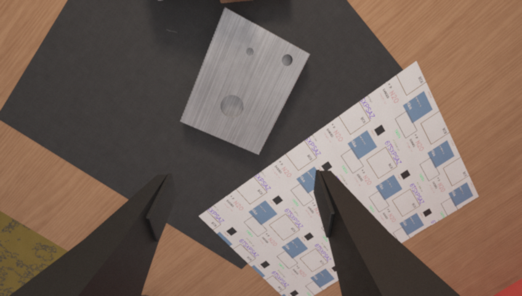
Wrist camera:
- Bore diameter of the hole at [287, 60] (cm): 1.0
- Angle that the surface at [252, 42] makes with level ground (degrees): 0
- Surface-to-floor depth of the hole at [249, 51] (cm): 0.3
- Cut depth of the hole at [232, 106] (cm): 0.6
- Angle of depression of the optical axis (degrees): 69
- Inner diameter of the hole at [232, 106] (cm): 2.3
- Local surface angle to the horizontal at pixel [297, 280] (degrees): 0
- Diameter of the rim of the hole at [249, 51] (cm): 0.7
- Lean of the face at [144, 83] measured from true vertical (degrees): 90
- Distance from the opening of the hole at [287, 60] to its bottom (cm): 0.9
